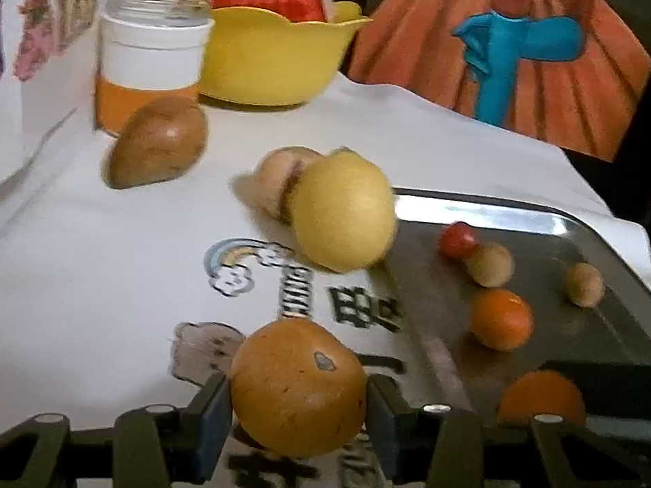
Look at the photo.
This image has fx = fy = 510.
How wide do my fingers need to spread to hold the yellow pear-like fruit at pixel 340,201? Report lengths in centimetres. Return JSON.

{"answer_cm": 5.5}

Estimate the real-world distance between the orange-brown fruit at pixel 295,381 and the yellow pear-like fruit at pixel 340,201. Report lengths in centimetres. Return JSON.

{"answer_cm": 12.4}

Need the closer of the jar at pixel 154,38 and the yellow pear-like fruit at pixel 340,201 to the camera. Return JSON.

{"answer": "yellow pear-like fruit"}

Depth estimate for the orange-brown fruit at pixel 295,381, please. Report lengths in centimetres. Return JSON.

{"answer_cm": 14.9}

